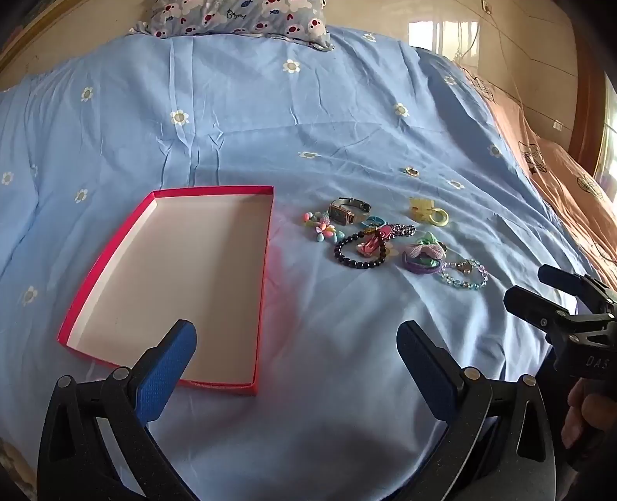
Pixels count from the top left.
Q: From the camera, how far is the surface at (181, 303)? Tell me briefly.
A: It's 0.213 m away.
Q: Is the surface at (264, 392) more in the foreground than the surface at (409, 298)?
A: yes
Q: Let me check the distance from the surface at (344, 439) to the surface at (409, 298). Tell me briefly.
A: That's roughly 0.141 m.
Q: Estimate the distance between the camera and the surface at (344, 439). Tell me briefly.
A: The surface at (344, 439) sits about 0.124 m away.
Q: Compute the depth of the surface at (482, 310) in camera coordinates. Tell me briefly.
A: Around 0.201 m.
